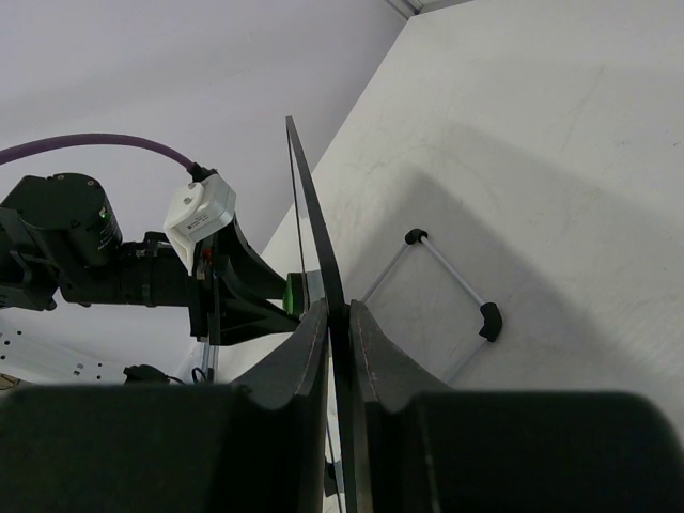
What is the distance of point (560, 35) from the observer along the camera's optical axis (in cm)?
34.7

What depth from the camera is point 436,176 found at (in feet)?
1.354

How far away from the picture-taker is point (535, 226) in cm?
27.6

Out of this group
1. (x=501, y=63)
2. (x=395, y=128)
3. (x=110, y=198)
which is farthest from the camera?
(x=110, y=198)

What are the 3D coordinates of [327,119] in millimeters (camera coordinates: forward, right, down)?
(826, -31, -284)

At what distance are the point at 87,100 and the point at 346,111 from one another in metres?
0.468

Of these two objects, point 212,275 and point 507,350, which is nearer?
point 507,350

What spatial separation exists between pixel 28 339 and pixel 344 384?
1.947ft

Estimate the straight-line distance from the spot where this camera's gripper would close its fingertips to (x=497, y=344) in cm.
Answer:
15.1

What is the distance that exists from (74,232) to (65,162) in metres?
0.578

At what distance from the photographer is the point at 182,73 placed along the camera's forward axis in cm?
73.7

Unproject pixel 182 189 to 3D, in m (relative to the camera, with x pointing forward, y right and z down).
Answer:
(0.323, -0.125, -0.056)

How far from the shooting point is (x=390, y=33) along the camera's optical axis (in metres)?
0.784

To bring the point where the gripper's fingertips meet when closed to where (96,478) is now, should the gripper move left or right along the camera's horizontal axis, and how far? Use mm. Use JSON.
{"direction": "left", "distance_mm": 16}

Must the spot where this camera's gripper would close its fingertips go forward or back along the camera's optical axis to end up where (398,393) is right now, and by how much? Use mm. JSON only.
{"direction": "back", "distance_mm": 79}

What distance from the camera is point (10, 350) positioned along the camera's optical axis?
520mm

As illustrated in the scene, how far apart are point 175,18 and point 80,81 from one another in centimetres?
19.6

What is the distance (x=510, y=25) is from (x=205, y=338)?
0.435 meters

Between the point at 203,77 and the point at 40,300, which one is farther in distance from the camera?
the point at 203,77

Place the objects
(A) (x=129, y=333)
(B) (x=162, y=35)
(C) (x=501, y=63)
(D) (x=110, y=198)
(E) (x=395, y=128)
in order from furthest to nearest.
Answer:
(A) (x=129, y=333) > (D) (x=110, y=198) > (B) (x=162, y=35) > (E) (x=395, y=128) > (C) (x=501, y=63)

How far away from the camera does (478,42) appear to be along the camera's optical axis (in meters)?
0.468

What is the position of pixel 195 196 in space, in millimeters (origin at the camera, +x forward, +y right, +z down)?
(308, -110, -49)

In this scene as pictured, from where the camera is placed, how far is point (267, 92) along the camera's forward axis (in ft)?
2.566

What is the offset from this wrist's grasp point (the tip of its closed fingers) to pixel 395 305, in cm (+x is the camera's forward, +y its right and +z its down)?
(22.2, 4.8, 2.1)

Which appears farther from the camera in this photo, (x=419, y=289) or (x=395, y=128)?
(x=395, y=128)

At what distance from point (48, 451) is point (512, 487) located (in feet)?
0.110

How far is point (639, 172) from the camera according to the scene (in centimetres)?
23.0
